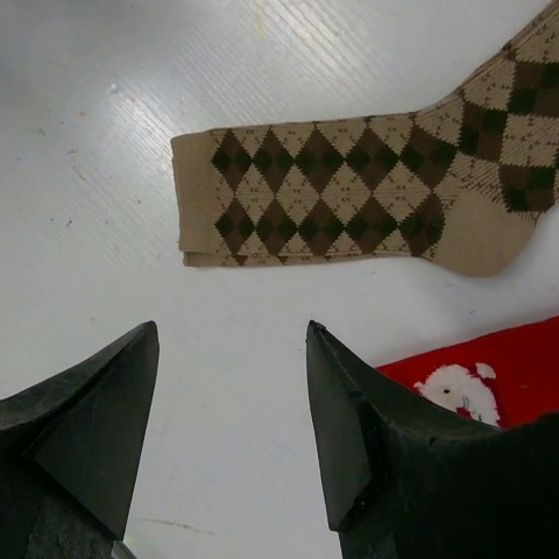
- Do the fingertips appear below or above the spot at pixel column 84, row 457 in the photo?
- Above
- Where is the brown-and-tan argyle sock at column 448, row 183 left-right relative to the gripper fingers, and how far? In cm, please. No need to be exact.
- Right: 11 centimeters
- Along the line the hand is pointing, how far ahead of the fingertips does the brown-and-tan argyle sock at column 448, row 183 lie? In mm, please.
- 109 millimeters
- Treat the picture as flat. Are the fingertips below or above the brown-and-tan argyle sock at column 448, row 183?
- Below
